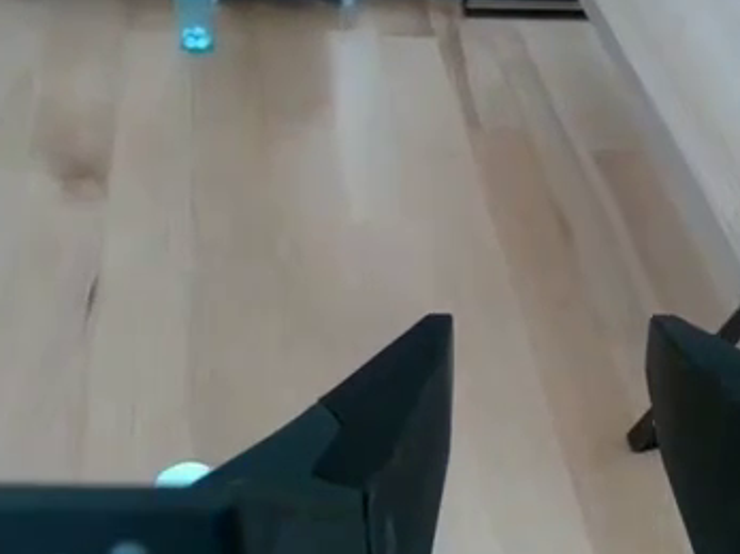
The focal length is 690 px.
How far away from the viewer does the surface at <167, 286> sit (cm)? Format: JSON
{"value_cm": 41.1}
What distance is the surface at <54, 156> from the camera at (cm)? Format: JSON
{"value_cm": 45.7}
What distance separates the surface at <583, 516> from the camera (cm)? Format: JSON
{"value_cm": 35.0}
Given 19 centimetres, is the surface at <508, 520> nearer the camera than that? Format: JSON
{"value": false}
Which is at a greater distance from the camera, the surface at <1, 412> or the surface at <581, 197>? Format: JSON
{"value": "surface at <581, 197>"}
